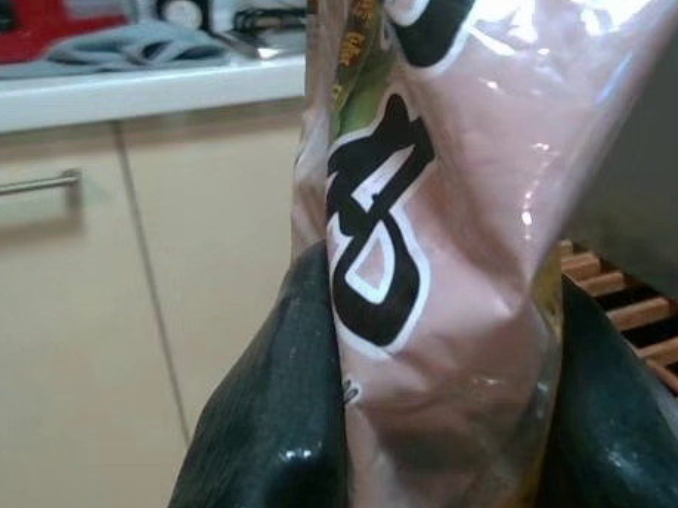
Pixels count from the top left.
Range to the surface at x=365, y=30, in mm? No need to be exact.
82 mm
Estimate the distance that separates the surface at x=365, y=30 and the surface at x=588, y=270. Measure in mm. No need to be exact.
478 mm
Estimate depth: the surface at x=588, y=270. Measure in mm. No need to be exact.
508 mm
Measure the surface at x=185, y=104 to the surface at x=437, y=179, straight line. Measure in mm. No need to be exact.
592 mm
